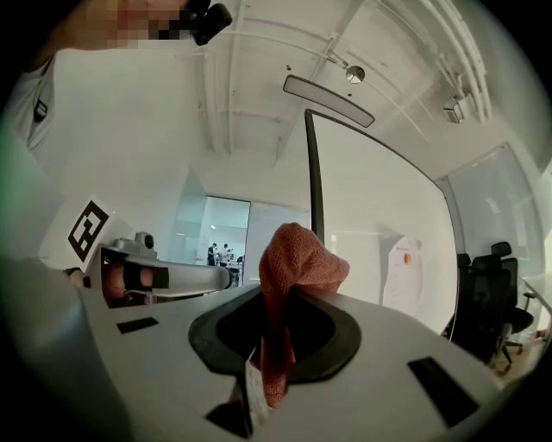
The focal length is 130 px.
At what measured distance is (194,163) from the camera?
2.02 m

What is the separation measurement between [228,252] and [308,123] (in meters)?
2.57

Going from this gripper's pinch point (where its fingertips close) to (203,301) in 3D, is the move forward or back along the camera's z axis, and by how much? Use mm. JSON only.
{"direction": "back", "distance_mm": 43}

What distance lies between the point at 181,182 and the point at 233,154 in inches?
57.38

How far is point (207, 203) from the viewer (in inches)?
97.76

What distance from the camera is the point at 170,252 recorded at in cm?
138.6

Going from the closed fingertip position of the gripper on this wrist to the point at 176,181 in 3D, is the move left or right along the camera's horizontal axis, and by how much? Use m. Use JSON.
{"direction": "left", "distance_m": 1.381}

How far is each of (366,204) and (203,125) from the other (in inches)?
117.96

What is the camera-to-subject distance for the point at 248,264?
7.908 ft

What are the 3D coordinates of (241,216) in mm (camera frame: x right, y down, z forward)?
(-729, -61, 2600)

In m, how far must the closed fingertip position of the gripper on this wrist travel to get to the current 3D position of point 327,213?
0.17

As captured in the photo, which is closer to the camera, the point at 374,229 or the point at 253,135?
the point at 374,229

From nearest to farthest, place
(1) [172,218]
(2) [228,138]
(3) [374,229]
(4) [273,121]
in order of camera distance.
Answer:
(3) [374,229], (1) [172,218], (4) [273,121], (2) [228,138]

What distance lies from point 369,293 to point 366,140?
0.47 metres

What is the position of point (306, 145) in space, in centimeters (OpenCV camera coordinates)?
(63.7, -162.6, 261.4)

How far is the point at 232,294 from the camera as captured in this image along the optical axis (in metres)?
0.08

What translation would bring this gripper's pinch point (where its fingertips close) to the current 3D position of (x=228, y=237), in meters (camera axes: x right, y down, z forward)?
(-0.965, 0.318, 2.390)

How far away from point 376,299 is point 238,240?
2.53 meters

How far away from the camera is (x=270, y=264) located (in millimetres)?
94

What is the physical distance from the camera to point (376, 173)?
30.8cm

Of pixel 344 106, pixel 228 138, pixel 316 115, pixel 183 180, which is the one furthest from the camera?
pixel 228 138

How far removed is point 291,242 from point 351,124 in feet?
9.88

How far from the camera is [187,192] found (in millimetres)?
1738

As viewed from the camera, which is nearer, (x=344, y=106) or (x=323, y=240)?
(x=323, y=240)

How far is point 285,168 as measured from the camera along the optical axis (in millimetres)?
2876

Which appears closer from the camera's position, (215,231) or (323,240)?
(323,240)

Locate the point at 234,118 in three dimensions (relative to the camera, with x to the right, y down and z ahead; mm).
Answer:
(-800, -1850, 1984)
